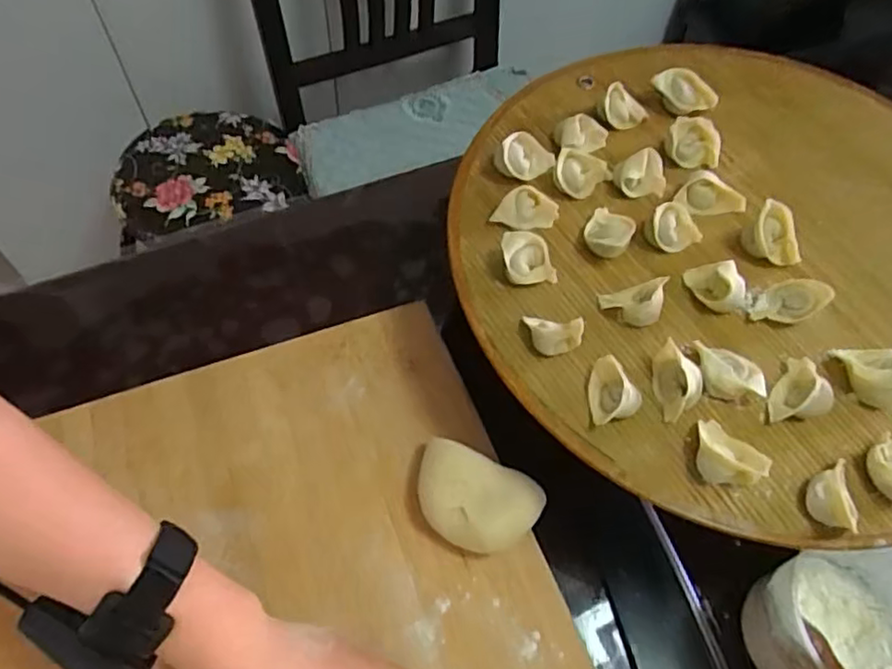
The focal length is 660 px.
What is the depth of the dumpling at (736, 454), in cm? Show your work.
Opposite edges: (697, 425), (769, 474)
Actual size ≈ 5.4 cm
Apparent size = √((769 - 697)² + (474 - 425)²) = 87 px
Distance = focal length · actual size / apparent size = 660 · 5.4 / 87 = 41.0 cm
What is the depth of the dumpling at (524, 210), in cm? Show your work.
Opposite edges: (489, 217), (559, 217)
Actual size ≈ 5.3 cm
Apparent size = 559 - 489 = 70 px
Distance = focal length · actual size / apparent size = 660 · 5.3 / 70 = 50.0 cm
